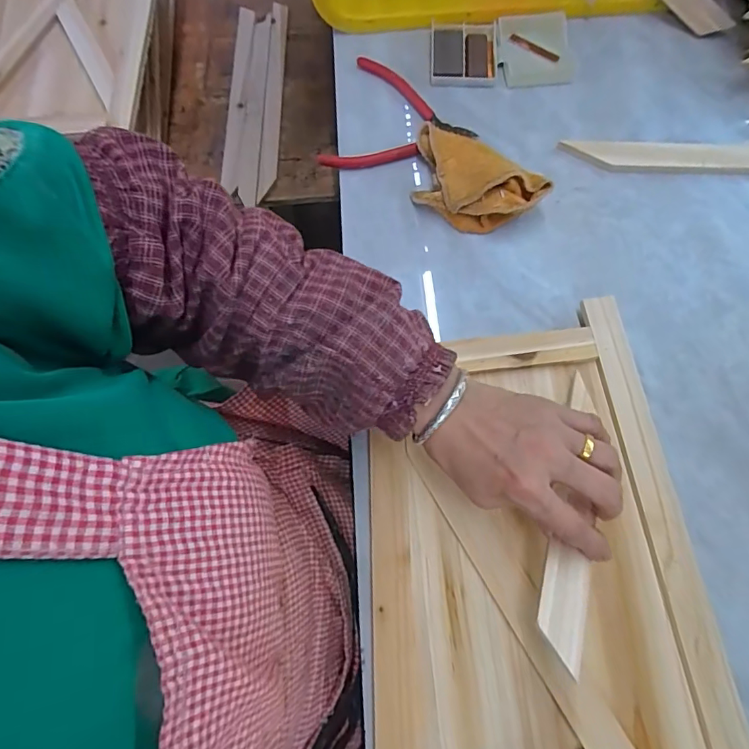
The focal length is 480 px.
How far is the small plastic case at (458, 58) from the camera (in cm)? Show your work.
Edge pixels: (430, 54), (494, 54)
Actual span ~ 6.6 cm
Span in the image = 494 - 430 = 64 px
Distance from the camera = focal length * actual span / span in the image = 480 * 6.6 / 64 = 49.5 cm
